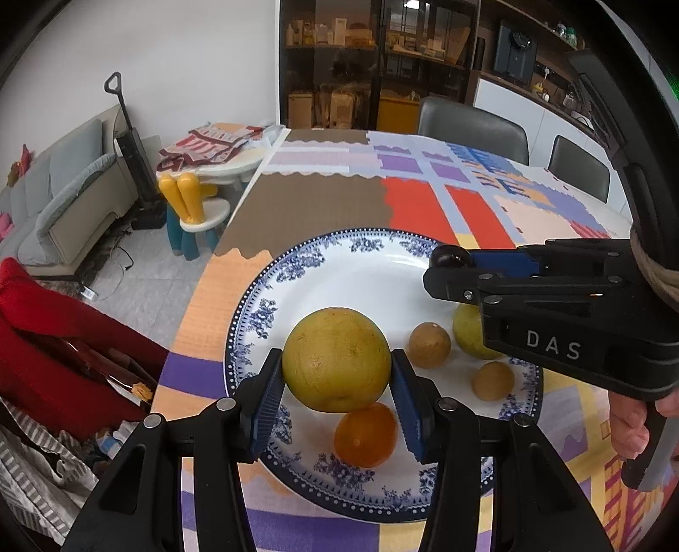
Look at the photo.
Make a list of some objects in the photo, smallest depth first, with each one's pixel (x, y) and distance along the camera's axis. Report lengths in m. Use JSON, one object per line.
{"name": "orange fruit", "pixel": [365, 437], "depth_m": 0.101}
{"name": "small brown longan", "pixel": [429, 345], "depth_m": 0.142}
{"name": "blue and white plate", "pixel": [377, 274], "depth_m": 0.203}
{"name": "black chair", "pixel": [443, 119], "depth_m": 0.509}
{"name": "yellow and white stool", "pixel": [193, 208], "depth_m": 0.958}
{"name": "red cloth", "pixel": [217, 143], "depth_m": 1.015}
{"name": "black vacuum cleaner", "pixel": [151, 214], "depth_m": 1.377}

